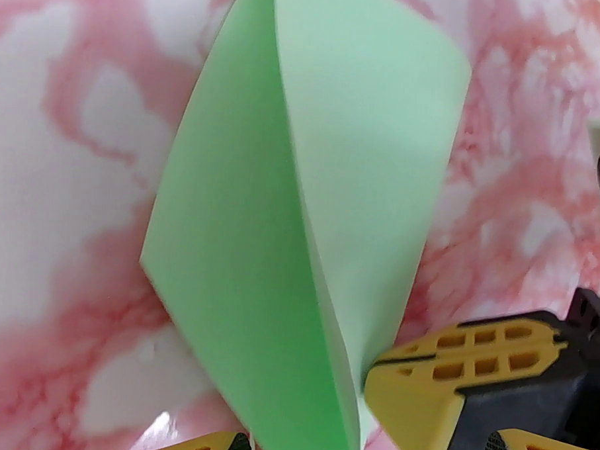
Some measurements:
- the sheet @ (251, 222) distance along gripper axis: 4.0 centimeters
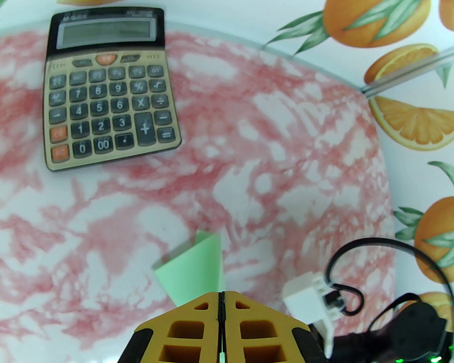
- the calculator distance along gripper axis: 16.6 centimeters
